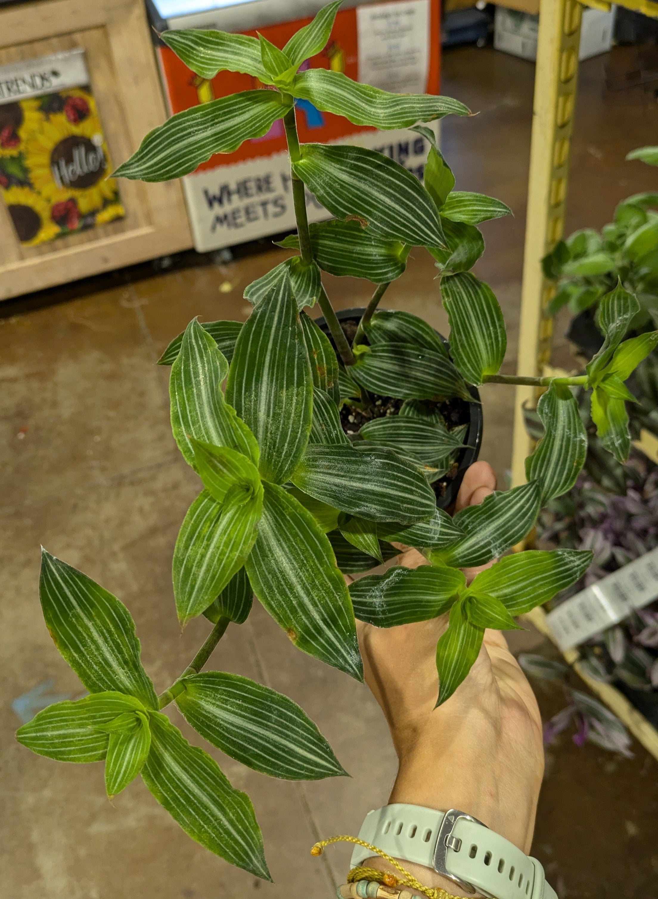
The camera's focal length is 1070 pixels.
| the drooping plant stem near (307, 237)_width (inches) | 0.2 |
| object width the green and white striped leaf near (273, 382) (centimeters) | 3.2 |
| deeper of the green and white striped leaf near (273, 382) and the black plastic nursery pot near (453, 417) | black plastic nursery pot |
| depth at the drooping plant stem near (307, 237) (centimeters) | 47.5 |
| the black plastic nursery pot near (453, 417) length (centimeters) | 10.3 |
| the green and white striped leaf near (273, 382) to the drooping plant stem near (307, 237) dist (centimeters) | 9.5 |
